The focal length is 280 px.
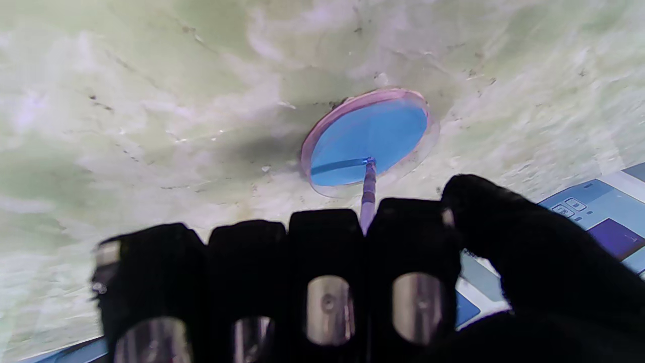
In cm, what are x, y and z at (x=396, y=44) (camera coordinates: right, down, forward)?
(3.4, -6.3, 12.5)

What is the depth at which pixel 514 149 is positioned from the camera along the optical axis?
26.6 cm

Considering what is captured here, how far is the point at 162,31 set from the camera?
9.1 cm

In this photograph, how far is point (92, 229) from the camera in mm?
165

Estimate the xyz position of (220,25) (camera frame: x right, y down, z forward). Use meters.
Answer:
(-0.035, -0.055, 0.096)

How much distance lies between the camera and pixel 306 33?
0.107 m

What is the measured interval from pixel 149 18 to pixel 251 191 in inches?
4.50

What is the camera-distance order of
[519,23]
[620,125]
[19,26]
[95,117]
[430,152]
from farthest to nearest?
[620,125]
[430,152]
[519,23]
[95,117]
[19,26]

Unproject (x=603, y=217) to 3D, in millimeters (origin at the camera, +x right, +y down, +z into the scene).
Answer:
(510, 64, 488)

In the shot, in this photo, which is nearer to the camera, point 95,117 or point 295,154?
point 95,117

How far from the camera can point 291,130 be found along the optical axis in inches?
5.88

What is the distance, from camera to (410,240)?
6.0 centimetres

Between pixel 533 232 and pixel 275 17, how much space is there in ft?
0.337

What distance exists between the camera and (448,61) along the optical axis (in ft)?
0.470

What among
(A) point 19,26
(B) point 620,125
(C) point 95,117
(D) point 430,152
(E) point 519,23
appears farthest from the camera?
(B) point 620,125

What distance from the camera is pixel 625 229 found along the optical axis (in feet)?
1.552

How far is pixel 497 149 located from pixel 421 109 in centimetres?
13.7

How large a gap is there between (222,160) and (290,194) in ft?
0.211

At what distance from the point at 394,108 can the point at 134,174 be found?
143 millimetres

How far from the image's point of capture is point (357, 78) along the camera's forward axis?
5.27 inches

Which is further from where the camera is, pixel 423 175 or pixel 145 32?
pixel 423 175

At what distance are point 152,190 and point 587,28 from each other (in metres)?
0.265

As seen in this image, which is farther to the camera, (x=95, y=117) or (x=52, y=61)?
(x=95, y=117)
